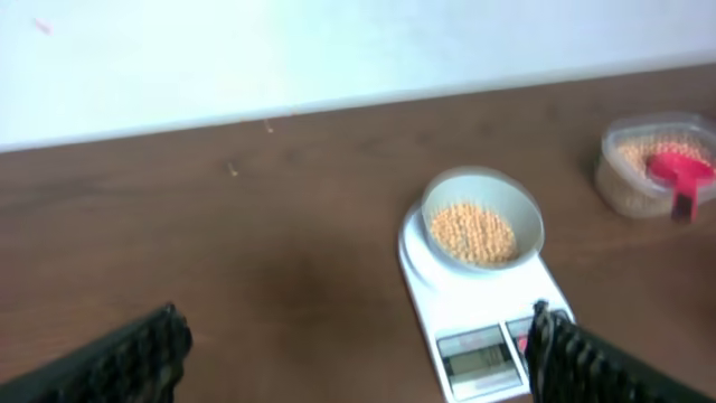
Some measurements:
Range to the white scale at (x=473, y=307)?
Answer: 36.6 cm
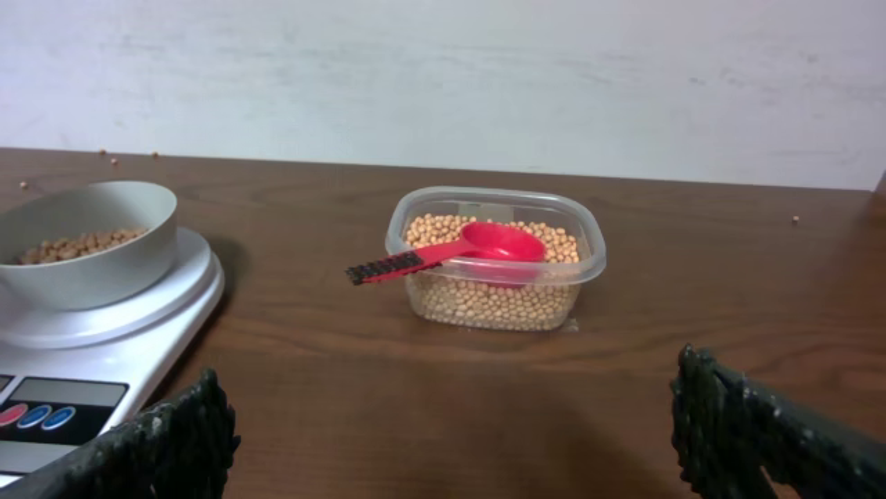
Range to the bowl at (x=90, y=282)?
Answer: 27.8 cm
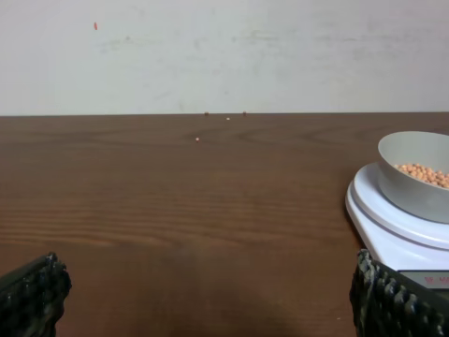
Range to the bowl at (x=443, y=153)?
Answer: 34.1 cm
